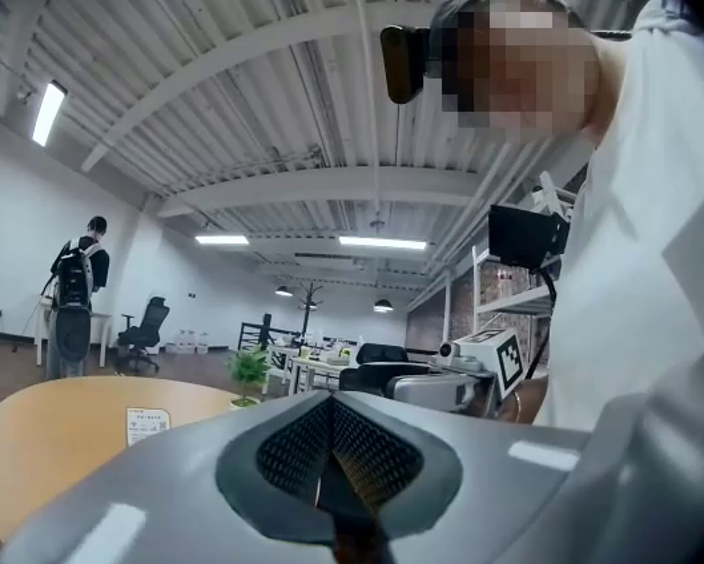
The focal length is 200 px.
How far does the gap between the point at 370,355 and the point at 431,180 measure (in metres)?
1.97

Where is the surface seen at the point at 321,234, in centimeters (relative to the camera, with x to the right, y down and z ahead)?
(-61.4, -97.2, 401.5)

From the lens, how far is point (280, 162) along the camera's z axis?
2168 mm

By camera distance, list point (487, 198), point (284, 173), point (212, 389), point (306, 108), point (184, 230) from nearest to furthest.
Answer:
point (212, 389), point (306, 108), point (487, 198), point (284, 173), point (184, 230)

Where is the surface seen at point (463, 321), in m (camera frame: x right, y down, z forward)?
(1.851, 0.627, 3.100)

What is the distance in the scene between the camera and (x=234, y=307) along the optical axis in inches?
182.41

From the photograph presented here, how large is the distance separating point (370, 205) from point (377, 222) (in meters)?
0.64

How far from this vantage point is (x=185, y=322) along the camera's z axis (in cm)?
352.8

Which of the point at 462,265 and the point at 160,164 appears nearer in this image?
the point at 160,164

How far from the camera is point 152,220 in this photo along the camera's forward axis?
104.51 inches

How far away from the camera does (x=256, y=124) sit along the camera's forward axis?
166.7 centimetres

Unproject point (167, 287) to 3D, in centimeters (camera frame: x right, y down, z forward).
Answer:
(-378.5, 8.0, 314.0)

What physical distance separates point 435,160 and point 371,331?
375.5cm

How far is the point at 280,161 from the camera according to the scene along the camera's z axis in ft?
7.08

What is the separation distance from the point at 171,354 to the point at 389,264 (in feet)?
16.97

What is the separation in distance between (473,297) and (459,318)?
0.48 m

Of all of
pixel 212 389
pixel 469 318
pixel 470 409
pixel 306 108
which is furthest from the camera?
pixel 469 318

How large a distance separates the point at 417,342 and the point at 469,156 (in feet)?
13.26

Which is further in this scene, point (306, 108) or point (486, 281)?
point (486, 281)

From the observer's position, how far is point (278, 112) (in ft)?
5.10

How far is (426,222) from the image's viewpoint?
3.22m

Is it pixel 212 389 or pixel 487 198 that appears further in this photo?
pixel 487 198

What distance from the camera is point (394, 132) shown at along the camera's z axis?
1764 millimetres
